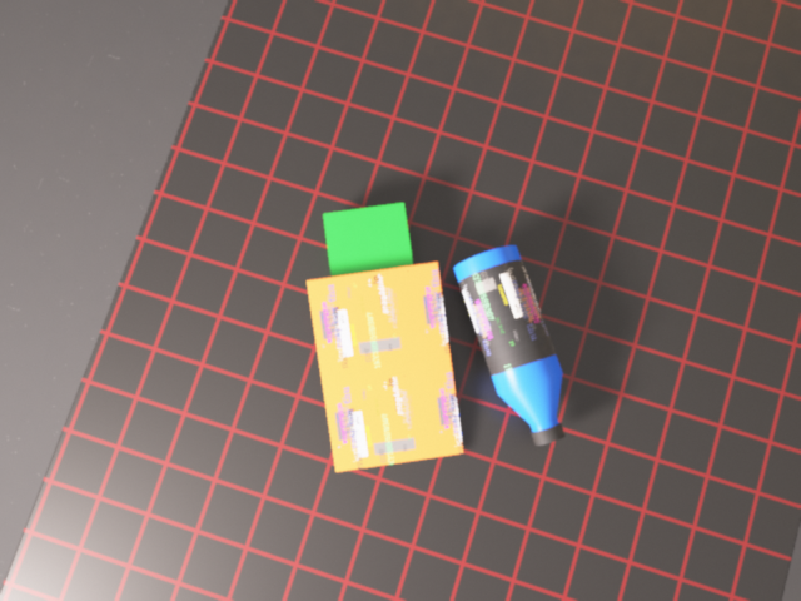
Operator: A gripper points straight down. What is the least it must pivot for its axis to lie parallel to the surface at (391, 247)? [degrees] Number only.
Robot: 90
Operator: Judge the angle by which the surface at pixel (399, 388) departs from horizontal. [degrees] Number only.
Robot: 13
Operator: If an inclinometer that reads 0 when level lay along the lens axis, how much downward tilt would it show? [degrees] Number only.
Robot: 82
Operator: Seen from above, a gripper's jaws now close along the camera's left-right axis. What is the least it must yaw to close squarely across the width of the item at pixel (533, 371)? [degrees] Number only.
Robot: 19
